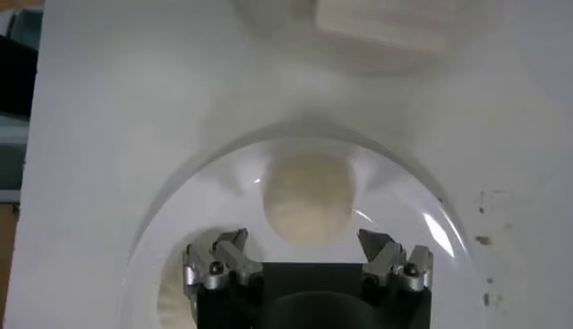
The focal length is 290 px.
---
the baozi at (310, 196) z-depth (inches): 9.9
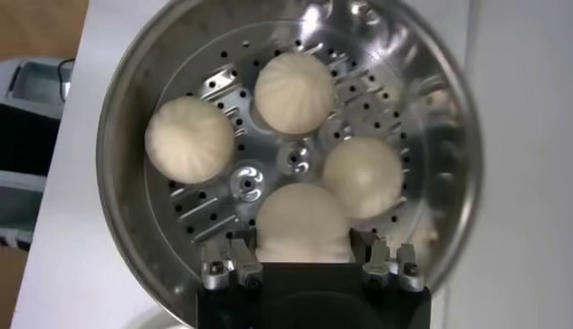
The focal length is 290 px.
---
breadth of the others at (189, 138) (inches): 2.8
